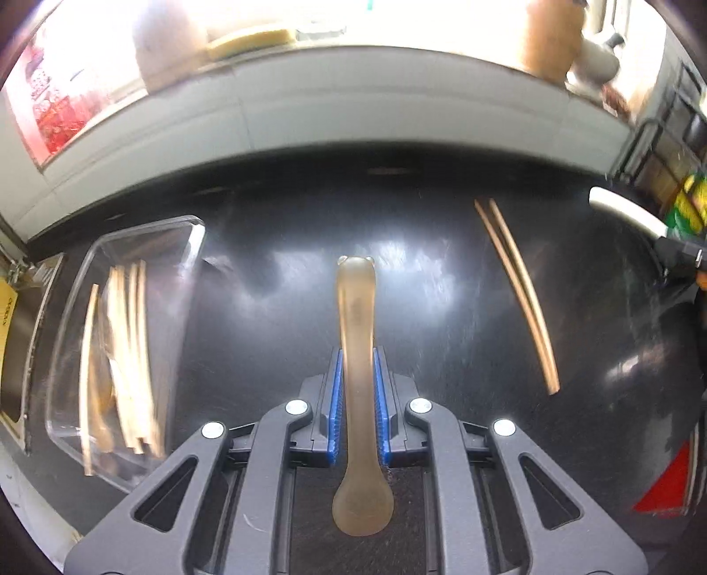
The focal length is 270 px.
<question>Depth reading at point (365,453) in centimetres? Reply in plain English.</question>
<answer>It's about 9.7 centimeters away.</answer>
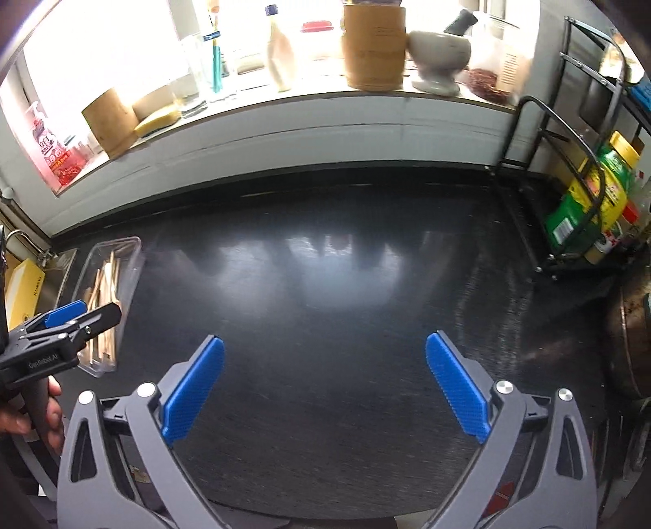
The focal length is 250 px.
<question>Depth reading at point (539,267) in centimetres? Reply in plain English.</question>
<answer>It's about 27.0 centimeters away.</answer>
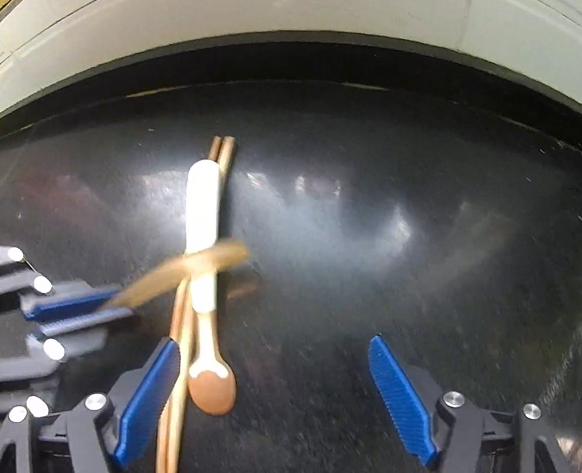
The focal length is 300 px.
<question>Depth reading at point (157,55) in centimetres? Reply in plain English.</question>
<answer>It's about 20.7 centimeters away.</answer>
